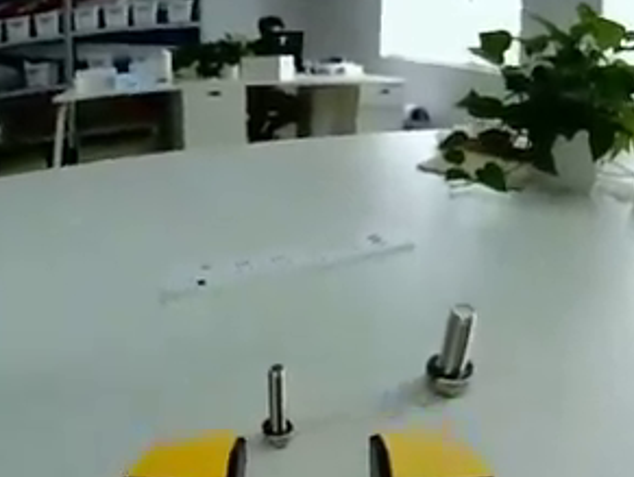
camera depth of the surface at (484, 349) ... 34.9 cm
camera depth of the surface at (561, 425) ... 26.5 cm
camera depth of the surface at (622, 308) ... 39.9 cm
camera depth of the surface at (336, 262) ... 49.0 cm
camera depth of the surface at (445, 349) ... 29.2 cm
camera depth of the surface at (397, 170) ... 83.7 cm
